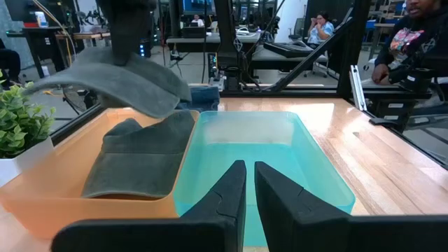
[request] left/right distance from the fingertips to the orange tray at column 41, row 203
Use a full sentence.
[reply] Taken left-right from the claw, the orange tray at column 41, row 203 is located 0.207 m to the left.
[request] Is the orange tray at column 41, row 203 higher or lower than the gripper's aim point in the wrist camera, and by what distance? Use a full sentence.
[reply] The up/down move of the end effector in its own frame that lines it up with the orange tray at column 41, row 203 is 0.101 m down.
[request] to reach the held cap at column 119, row 79 do the jaws go right?
[reply] no
[request] In this picture, how far from the camera is the orange tray at column 41, row 203? Use a full sentence.
[reply] The estimated depth of the orange tray at column 41, row 203 from the camera is 0.239 m.
